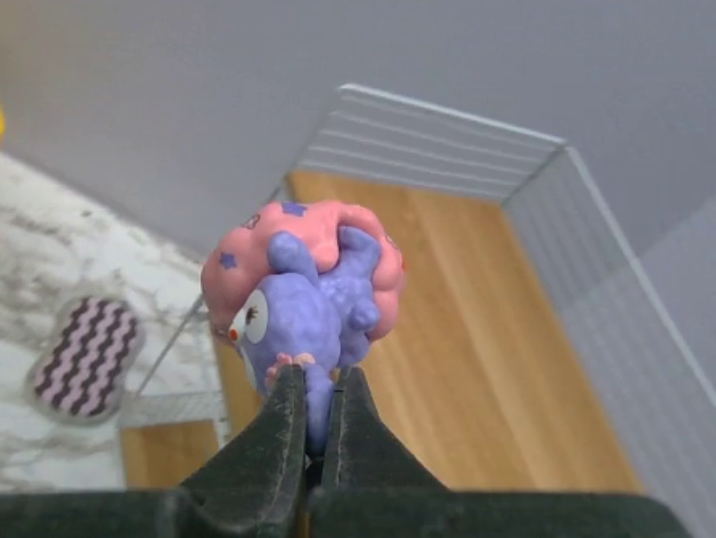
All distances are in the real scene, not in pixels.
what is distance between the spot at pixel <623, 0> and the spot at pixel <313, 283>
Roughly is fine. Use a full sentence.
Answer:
The distance from the spot at pixel <623, 0> to the spot at pixel <313, 283> is 52 centimeters.
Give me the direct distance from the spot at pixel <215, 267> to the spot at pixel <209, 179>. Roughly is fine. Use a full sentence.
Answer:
The estimated distance from the spot at pixel <209, 179> to the spot at pixel <215, 267> is 61 centimeters.
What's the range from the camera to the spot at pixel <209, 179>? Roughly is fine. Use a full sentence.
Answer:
Looking through the camera, the spot at pixel <209, 179> is about 77 centimeters away.
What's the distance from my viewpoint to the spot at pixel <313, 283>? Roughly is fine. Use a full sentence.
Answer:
The spot at pixel <313, 283> has a depth from the camera of 17 centimeters.
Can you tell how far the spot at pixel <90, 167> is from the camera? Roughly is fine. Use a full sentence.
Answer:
The spot at pixel <90, 167> is at a depth of 79 centimeters.
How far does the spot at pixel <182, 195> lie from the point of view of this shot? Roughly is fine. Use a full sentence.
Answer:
The scene depth at the spot at pixel <182, 195> is 79 centimeters.
